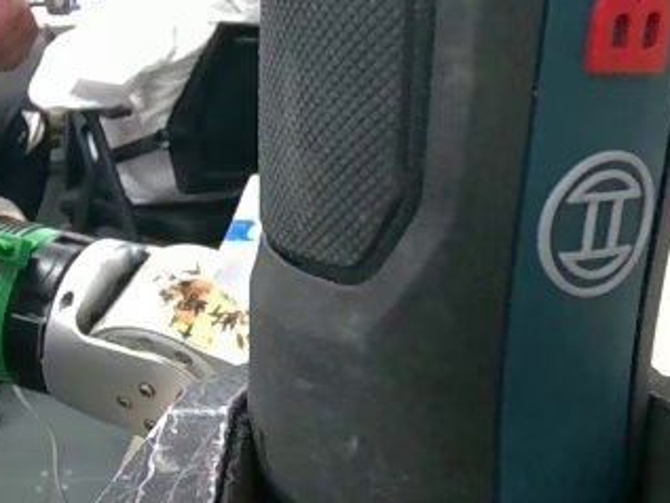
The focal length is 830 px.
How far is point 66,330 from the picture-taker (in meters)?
0.25

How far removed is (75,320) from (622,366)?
21.2cm

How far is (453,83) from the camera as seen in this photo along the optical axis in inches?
2.28

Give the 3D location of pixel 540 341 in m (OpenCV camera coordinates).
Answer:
(0.016, 0.007, 0.062)

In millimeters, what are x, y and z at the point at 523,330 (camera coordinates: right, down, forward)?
(14, 6, 62)

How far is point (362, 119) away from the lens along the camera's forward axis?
61mm

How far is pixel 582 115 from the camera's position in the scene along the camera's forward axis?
59mm

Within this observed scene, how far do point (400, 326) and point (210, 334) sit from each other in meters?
0.19

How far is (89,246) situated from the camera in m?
0.28

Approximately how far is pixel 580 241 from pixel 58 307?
0.22 metres

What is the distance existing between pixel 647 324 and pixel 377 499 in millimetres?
27

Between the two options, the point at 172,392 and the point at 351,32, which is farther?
the point at 172,392

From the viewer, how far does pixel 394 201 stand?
6.1cm

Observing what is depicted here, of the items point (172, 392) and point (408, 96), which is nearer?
point (408, 96)

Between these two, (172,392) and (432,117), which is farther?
(172,392)

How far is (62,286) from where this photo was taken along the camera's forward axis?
260mm

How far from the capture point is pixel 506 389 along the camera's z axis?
0.06m

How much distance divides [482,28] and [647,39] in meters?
0.01

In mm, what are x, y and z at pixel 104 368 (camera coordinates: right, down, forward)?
(-69, 36, 251)

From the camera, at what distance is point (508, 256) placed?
6.0 cm
